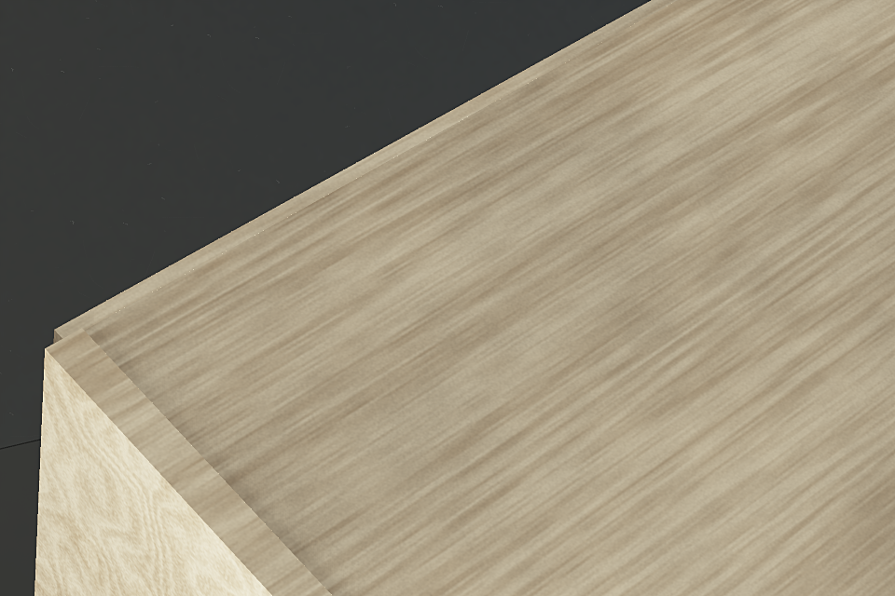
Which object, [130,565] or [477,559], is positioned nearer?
[477,559]

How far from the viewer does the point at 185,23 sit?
2262 millimetres

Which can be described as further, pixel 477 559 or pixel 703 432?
pixel 703 432

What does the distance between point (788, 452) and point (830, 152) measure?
100mm

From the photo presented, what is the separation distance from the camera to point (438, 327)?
0.534 m

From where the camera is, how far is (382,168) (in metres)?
0.563

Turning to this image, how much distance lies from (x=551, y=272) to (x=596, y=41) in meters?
0.083

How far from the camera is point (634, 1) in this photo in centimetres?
239.1

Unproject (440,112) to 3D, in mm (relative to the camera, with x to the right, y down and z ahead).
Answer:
(-7, -183, 2242)

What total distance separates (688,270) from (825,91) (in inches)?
3.16

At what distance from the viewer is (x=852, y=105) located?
60.5 cm

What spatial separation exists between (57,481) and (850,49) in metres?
0.244

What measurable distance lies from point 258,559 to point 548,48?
1.870m

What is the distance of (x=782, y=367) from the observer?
21.39 inches

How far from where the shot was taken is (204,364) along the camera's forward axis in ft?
1.693

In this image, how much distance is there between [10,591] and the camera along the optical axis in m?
0.871

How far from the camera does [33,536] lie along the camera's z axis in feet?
2.912

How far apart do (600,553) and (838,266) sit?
0.368ft

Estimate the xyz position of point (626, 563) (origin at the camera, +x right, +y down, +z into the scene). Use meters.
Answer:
(0.039, 0.059, 0.500)

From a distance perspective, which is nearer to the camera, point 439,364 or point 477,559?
point 477,559

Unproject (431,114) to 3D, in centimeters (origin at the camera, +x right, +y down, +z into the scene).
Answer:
(-1.6, -18.1, 223.8)
